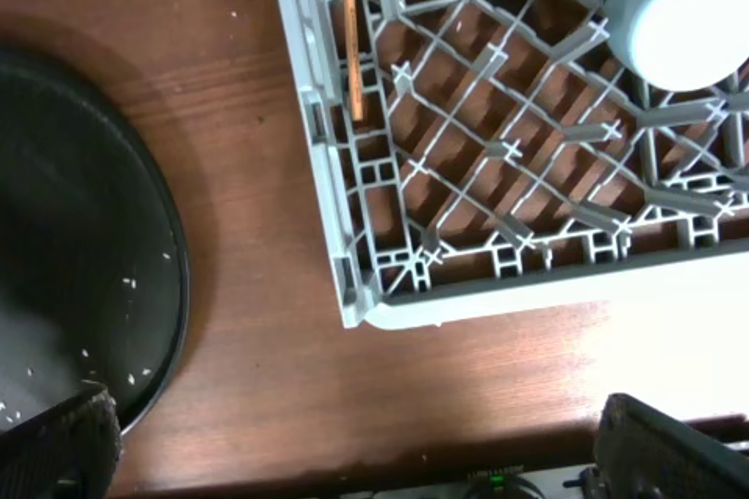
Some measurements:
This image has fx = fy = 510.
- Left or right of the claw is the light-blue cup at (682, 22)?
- right
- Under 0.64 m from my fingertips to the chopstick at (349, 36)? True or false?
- true
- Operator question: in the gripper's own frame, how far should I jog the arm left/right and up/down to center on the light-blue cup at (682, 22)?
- right by 15.9 cm; up by 6.2 cm
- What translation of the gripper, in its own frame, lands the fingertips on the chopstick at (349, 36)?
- left by 0.7 cm; up by 4.9 cm; forward by 29.3 cm
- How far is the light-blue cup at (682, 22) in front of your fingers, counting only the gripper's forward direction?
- 19.6 cm
